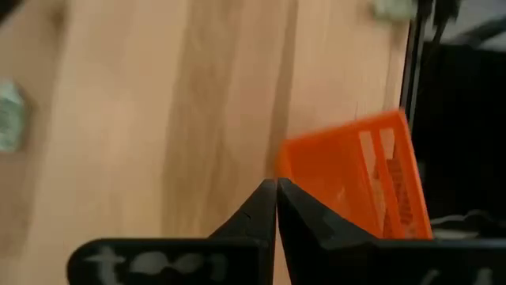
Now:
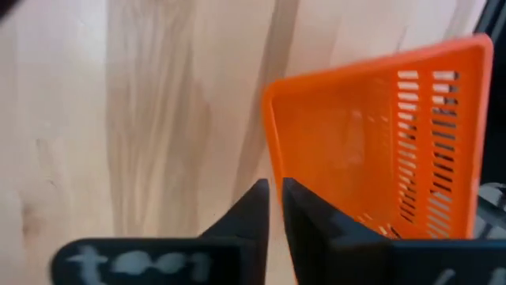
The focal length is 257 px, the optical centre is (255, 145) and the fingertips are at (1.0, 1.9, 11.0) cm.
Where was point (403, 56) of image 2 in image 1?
[356, 121]
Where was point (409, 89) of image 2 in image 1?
[367, 144]
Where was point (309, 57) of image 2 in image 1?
[300, 129]
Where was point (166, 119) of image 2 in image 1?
[205, 176]
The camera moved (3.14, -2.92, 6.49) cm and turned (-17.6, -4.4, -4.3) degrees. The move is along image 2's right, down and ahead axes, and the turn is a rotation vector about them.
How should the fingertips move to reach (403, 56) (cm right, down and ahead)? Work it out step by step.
Match in image 1: (356, 121)
Lens distortion: small, but the parallax is too slight for a reliable depth
Depth ≈ 12.1 cm
Right of the camera = (x - centre x) * depth / focal length = (403 - 255) * 12.1 / 257 = 7.0 cm
Down from the camera = (y - centre y) * depth / focal length = (56 - 145) * 12.1 / 257 = -4.2 cm
Offset = (right, down, depth) - fingertips = (7.0, -4.2, 12.1) - (1.0, 1.9, 11.0) = (6.0, -6.1, 1.1) cm
Is that point where the fingertips would close? no
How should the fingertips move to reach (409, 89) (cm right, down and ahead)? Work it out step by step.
Match in image 1: (367, 144)
Lens distortion: small, but the parallax is too slight for a reliable depth
Depth ≈ 16.9 cm
Right of the camera ≈ 10.3 cm
Down from the camera ≈ -3.7 cm
Offset = (right, down, depth) - fingertips = (10.3, -3.7, 16.9) - (1.0, 1.9, 11.0) = (9.3, -5.6, 5.9) cm
Is that point where the fingertips would close? no
